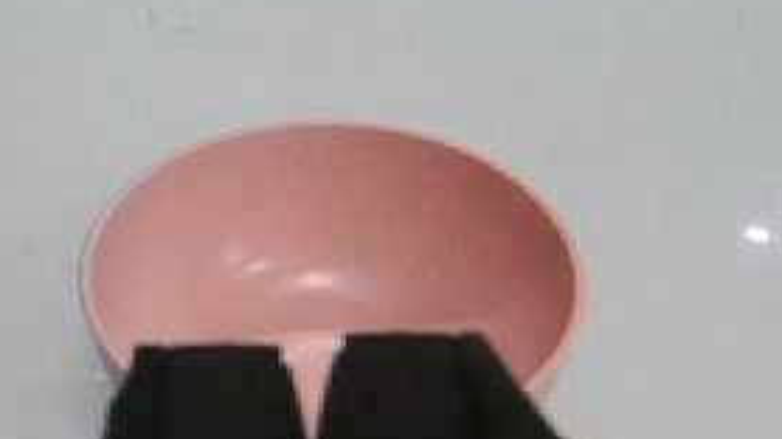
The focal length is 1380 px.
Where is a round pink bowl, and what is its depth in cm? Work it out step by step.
Location: (302, 237)
Edge pixels: (85, 308), (569, 236)
Size in the image = √((569 − 85)² + (308 − 236)²) = 489 px
Actual size ≈ 13.7 cm
Distance = focal length × actual size ÷ size in the image = 1380 × 13.7 ÷ 489 = 38.7 cm
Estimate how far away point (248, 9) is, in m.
0.608
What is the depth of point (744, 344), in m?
0.427
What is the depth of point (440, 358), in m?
0.115
